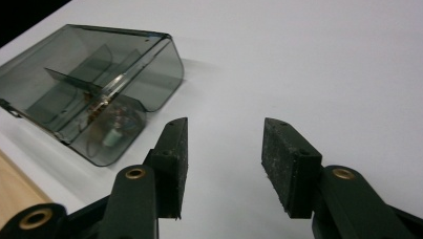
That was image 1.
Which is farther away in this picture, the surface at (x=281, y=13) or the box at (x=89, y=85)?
surface at (x=281, y=13)
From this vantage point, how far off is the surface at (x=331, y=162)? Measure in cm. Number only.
14.5
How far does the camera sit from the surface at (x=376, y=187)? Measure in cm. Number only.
13.0
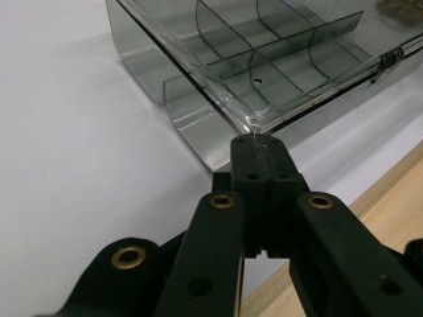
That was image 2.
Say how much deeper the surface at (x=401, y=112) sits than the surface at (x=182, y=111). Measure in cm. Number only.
4.0
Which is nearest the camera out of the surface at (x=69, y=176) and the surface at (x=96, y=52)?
surface at (x=69, y=176)
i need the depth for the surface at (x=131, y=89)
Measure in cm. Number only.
17.6
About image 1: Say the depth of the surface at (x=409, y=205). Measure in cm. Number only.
12.1
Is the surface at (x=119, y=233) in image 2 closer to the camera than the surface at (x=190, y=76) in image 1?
yep
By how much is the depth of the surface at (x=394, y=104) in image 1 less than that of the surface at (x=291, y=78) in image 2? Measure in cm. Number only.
3.6
